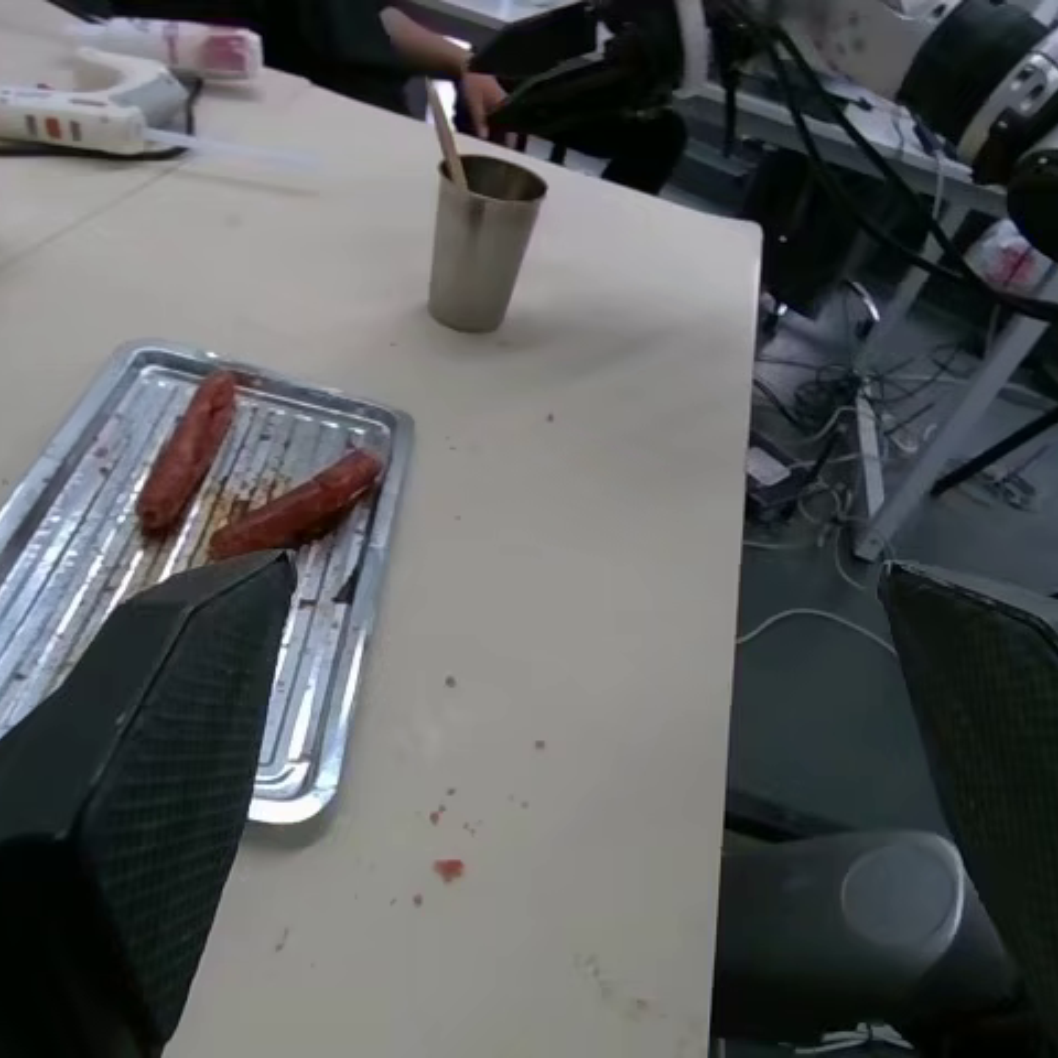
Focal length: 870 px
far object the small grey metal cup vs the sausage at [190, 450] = the small grey metal cup
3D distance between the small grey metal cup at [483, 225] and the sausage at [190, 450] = 8.1 inches
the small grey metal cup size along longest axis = 4.1 inches
